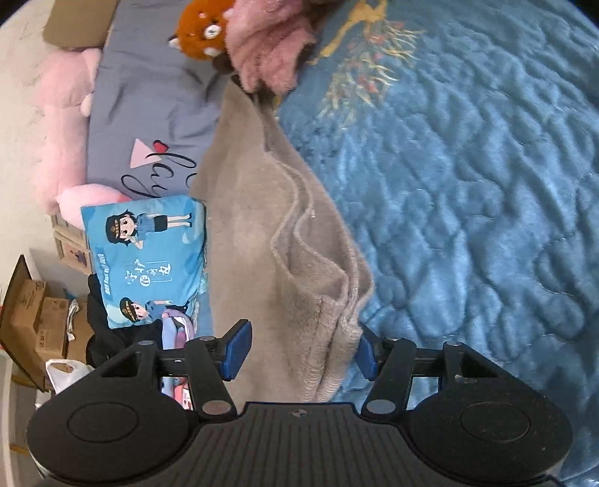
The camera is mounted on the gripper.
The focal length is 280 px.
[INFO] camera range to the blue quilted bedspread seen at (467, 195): 4.4 inches
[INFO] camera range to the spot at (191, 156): 26.8 inches
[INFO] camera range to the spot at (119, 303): 28.6 inches
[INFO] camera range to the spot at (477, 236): 4.2 inches
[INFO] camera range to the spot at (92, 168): 26.4 inches
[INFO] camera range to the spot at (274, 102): 14.4 inches
